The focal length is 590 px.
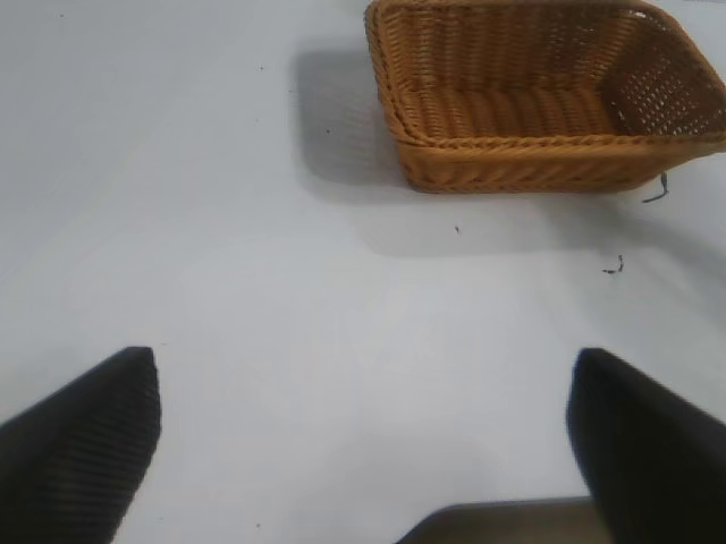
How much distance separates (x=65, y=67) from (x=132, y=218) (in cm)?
17.4

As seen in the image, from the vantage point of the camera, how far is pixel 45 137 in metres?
0.434

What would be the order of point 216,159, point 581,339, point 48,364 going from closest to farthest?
point 48,364 → point 581,339 → point 216,159

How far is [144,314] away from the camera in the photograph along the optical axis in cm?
36.0

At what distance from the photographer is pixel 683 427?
8.9 centimetres

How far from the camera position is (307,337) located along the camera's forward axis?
362 mm

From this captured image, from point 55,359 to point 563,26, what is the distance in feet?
1.466

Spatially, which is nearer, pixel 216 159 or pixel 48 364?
pixel 48 364

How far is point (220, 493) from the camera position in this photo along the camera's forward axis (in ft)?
1.000

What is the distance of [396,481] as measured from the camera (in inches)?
12.53

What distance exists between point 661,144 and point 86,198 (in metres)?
0.392

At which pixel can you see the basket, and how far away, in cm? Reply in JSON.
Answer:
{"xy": [545, 159], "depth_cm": 39.0}

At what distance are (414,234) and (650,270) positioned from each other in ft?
0.567

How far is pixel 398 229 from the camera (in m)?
0.421

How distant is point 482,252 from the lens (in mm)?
417

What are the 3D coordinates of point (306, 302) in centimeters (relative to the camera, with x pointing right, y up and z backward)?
(-4.1, -2.9, -37.7)

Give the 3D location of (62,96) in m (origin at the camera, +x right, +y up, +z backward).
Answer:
(-0.240, 0.125, -0.461)

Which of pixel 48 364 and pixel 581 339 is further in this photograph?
pixel 581 339
